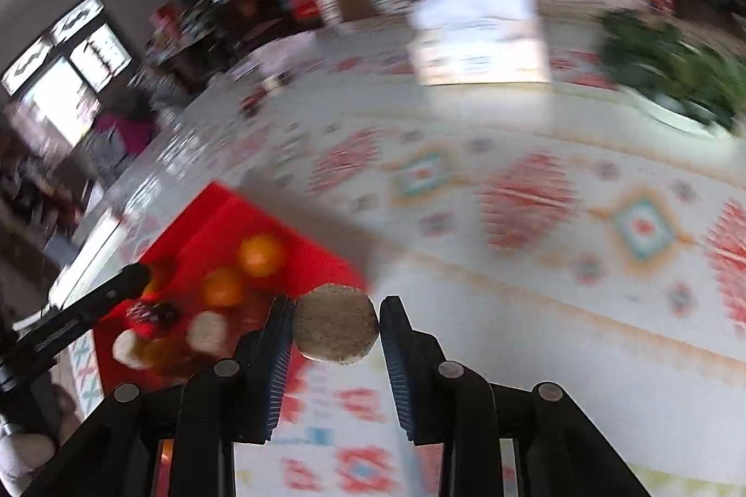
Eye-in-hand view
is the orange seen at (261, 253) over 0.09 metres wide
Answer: No
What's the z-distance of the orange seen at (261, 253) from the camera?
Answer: From the lens, the orange seen at (261, 253) is about 9.7 inches away.
